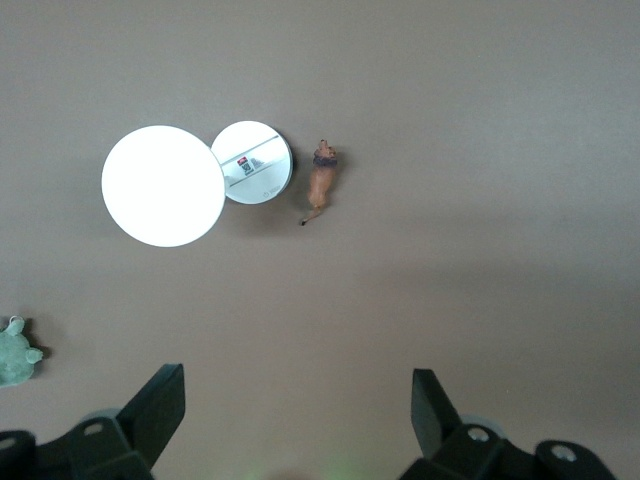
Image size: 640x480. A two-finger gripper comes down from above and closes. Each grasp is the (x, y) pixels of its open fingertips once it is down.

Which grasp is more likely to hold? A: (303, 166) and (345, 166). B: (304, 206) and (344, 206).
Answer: A

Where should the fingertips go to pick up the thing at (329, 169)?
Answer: [[304, 171], [340, 178]]

